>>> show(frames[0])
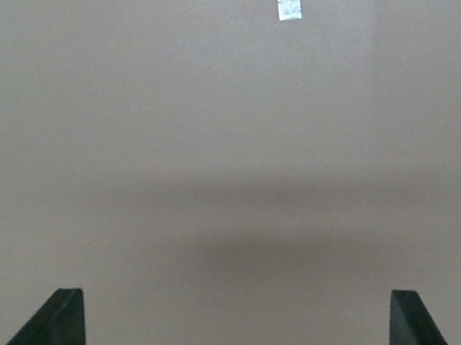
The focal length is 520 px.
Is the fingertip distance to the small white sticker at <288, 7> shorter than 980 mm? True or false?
True
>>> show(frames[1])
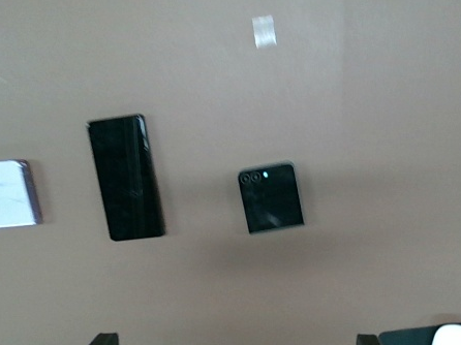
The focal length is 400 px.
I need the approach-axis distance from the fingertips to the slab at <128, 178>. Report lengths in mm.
Estimated 346 mm.
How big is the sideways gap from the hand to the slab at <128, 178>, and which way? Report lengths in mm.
Approximately 162 mm left.
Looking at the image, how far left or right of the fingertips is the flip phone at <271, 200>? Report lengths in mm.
Looks like 19 mm right.
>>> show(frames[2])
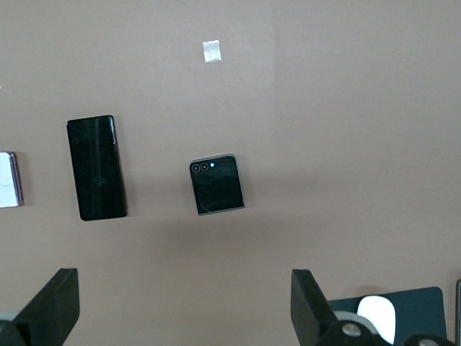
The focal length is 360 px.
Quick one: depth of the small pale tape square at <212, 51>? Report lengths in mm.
Roughly 532 mm from the viewpoint.
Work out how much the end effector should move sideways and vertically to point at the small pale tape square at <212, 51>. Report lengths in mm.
It needs 16 mm right and 162 mm up.
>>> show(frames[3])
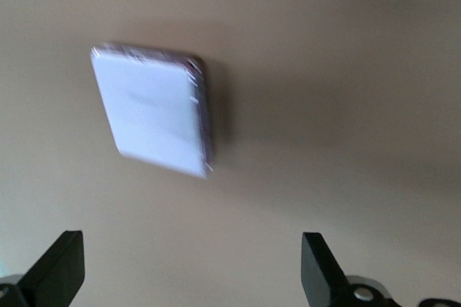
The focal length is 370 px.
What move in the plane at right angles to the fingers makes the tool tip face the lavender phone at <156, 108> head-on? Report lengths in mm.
29 mm left and 50 mm up in the gripper's own frame.
